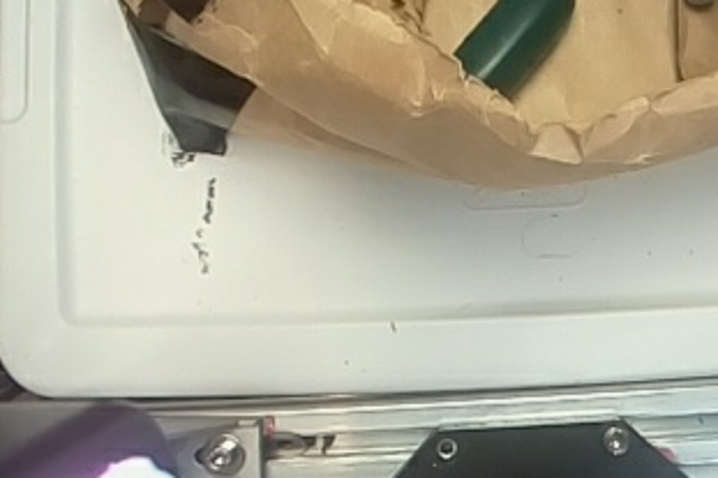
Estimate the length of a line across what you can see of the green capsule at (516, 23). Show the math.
True size ≈ 2.8 cm
Endpoints: (494, 4), (551, 54)
Apparent size = √((551 - 494)² + (54 - 4)²) = 76 px
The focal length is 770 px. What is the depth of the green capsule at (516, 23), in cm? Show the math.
Distance from the camera = focal length · true size / apparent size = 770 · 2.8 / 76 = 28.4 cm
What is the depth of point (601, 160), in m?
0.158
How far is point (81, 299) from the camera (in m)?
0.290
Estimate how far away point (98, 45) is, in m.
0.300
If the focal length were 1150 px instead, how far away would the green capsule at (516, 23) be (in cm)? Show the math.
Distance from the camera = focal length · true size / apparent size = 1150 · 2.8 / 76 = 42.4 cm
